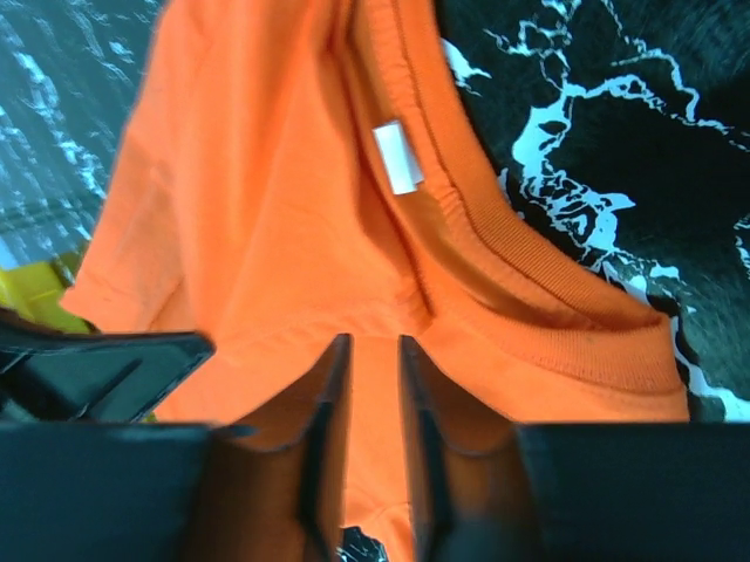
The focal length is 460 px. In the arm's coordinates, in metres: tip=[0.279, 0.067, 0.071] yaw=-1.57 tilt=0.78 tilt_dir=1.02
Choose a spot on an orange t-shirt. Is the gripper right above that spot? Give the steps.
Orange t-shirt: pixel (256, 228)
Going straight down, the gripper lands at: (457, 288)
Offset right in the image ~ -0.097 m
Offset up in the image ~ 0.009 m
Image right, in the arm's axes = (cos(yaw), sin(yaw)) = (cos(-1.57), sin(-1.57)) = (0.001, -1.000)
Image up, in the arm's axes = (-sin(yaw), cos(yaw)) = (1.000, 0.001)
Move = offset right * image right + offset up * image up = -0.097 * (0.001, -1.000) + 0.009 * (1.000, 0.001) = (0.009, 0.097) m
Target = tip + move = (0.279, 0.067) + (0.009, 0.097) = (0.288, 0.164) m
Distance to move = sqrt(0.009**2 + 0.097**2) = 0.097 m
Lined up (within 0.02 m)? 0.097 >= 0.02, so no
